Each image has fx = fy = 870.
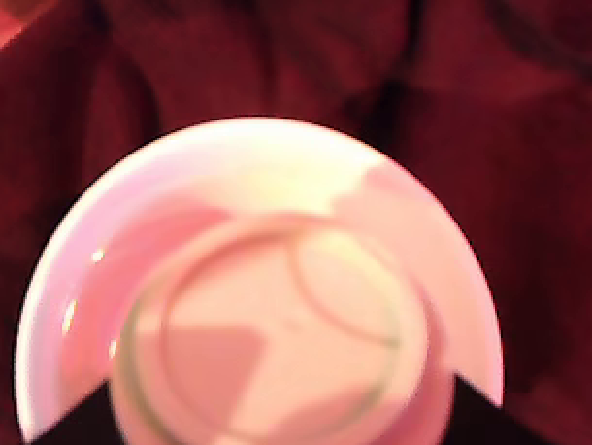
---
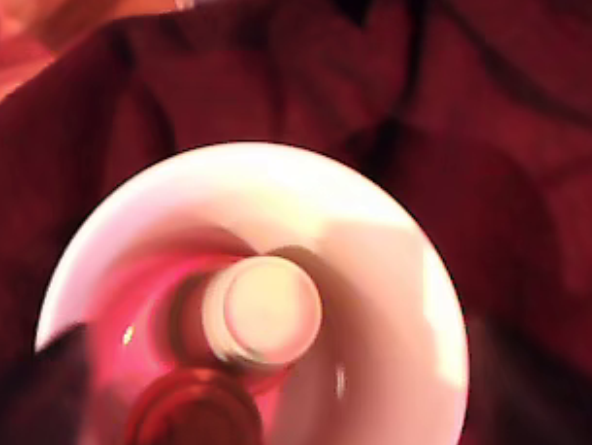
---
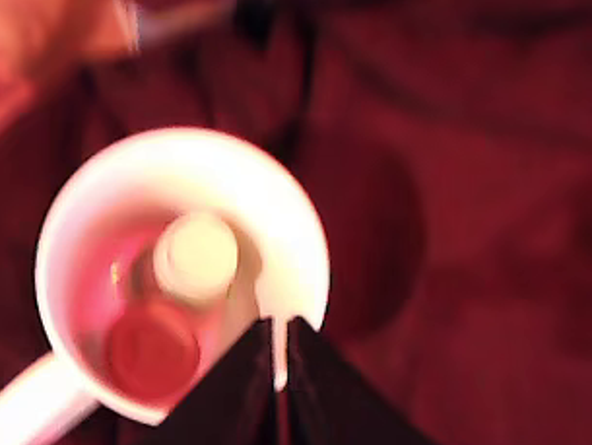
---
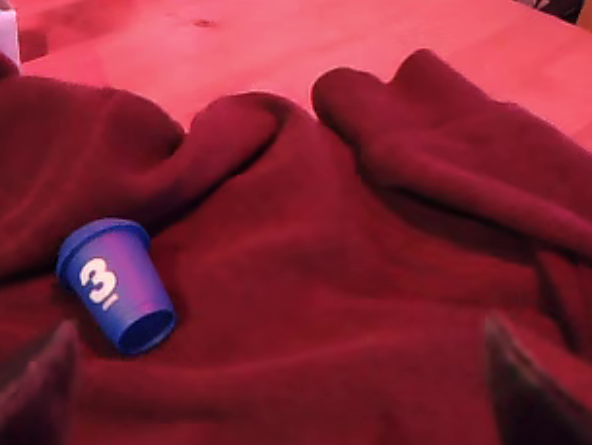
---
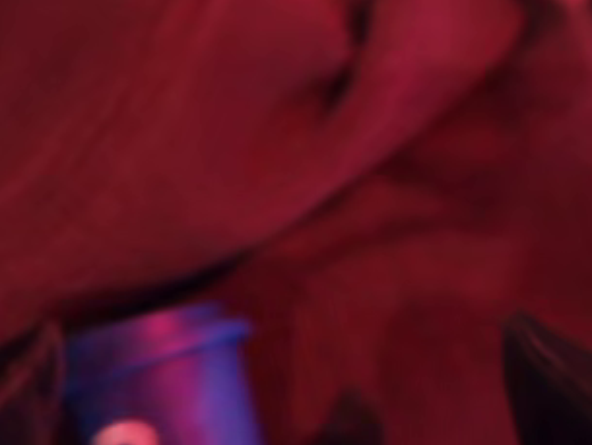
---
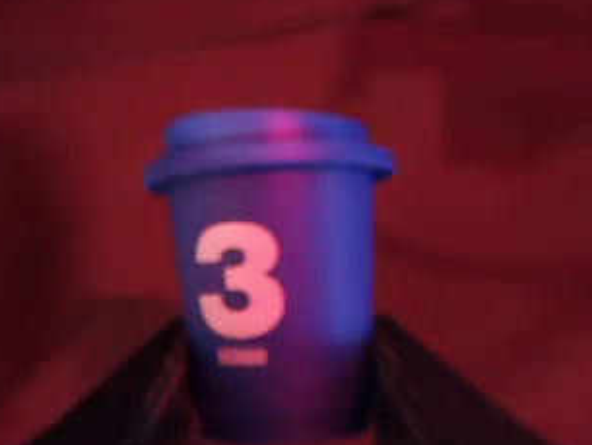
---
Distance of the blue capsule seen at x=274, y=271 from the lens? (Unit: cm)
11.0cm
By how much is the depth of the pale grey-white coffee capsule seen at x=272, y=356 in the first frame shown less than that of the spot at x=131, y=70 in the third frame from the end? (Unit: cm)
39.1cm
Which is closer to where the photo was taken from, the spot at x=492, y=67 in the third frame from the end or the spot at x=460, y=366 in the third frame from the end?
The spot at x=460, y=366 in the third frame from the end
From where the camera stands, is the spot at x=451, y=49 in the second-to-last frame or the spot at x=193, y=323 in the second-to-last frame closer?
The spot at x=193, y=323 in the second-to-last frame
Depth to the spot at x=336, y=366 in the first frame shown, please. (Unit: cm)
8.8cm
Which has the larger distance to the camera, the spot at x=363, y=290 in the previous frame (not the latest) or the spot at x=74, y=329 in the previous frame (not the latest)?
The spot at x=363, y=290 in the previous frame (not the latest)
